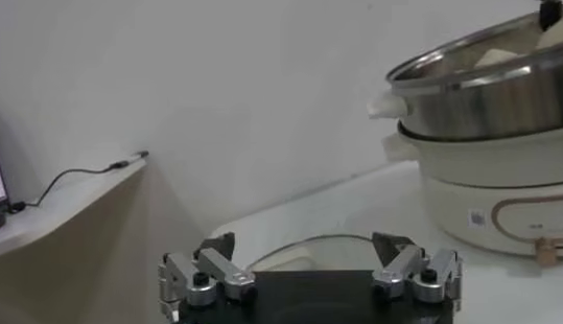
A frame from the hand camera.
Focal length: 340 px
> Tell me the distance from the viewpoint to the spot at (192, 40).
approximately 68.8 cm
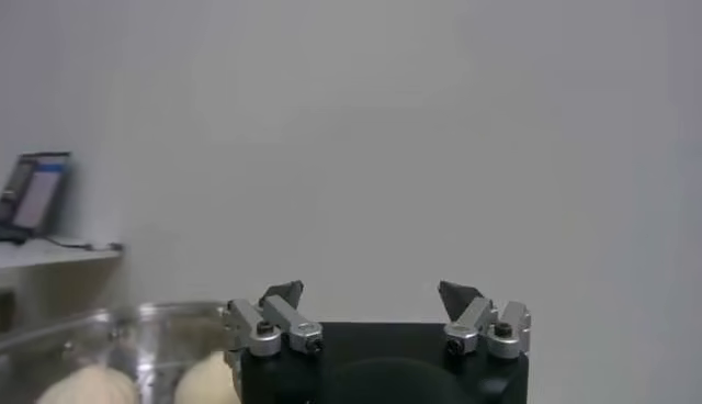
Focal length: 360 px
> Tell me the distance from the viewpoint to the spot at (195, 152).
approximately 74.7 cm
